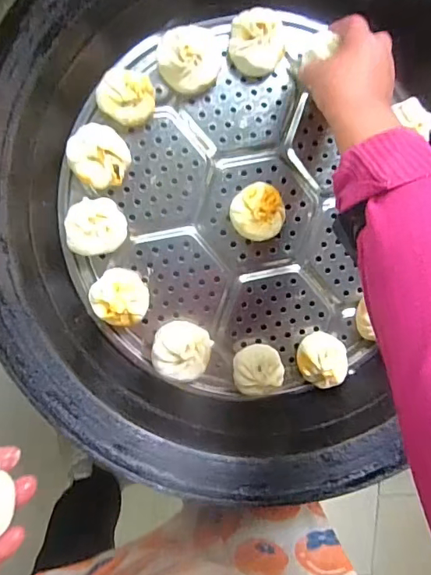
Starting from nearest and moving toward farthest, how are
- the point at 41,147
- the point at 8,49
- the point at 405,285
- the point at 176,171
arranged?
the point at 405,285
the point at 8,49
the point at 41,147
the point at 176,171

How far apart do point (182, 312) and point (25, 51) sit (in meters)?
0.312

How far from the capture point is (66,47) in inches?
17.53

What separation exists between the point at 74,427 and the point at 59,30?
14.82 inches

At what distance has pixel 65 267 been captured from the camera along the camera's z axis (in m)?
0.532

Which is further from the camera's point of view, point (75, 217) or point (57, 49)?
point (75, 217)

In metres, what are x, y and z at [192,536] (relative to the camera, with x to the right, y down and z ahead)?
(-0.028, 0.314, 0.623)

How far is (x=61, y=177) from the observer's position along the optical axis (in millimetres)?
516

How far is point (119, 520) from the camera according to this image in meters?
1.078

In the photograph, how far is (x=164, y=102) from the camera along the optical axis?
0.527 metres

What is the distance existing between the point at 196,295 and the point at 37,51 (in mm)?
298

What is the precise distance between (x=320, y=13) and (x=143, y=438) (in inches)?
19.10

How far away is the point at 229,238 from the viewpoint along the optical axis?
557 mm

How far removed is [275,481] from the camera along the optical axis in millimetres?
521

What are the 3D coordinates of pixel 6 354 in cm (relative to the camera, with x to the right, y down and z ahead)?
(-19.6, 6.3, 45.4)

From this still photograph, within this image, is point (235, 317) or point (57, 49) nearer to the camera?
point (57, 49)

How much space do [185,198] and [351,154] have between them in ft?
0.739

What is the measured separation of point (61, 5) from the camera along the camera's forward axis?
1.381ft

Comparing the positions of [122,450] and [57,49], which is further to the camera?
[122,450]

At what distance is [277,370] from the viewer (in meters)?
0.556

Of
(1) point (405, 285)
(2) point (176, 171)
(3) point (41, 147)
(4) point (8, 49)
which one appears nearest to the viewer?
(1) point (405, 285)

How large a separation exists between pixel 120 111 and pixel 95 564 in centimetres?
57.7

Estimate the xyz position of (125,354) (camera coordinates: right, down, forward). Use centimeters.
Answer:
(-10.3, 7.7, 55.6)
